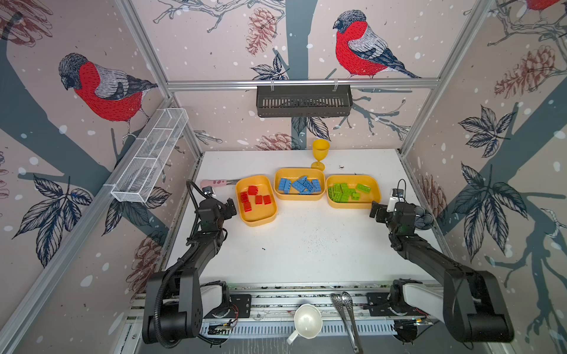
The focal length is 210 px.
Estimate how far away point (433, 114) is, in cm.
104.0
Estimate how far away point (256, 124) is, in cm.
116.5
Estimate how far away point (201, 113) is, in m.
1.11
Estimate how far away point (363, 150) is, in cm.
127.2
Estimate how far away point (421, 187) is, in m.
1.12
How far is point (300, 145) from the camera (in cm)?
127.5
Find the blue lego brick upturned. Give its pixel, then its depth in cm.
(284, 184), 106.8 cm
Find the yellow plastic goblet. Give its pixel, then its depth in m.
(321, 148), 1.062 m
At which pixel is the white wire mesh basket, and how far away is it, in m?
(159, 138), 0.872 m
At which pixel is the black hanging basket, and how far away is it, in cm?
(335, 100), 97.9 cm
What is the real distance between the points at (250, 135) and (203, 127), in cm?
25.6
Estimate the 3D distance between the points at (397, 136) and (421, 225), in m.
0.53
